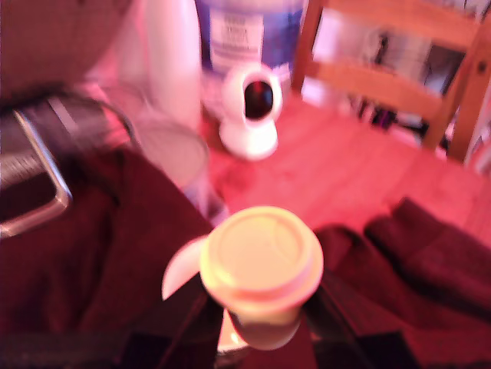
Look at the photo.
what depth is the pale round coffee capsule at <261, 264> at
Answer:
92 millimetres
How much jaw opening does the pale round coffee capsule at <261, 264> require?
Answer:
33 millimetres
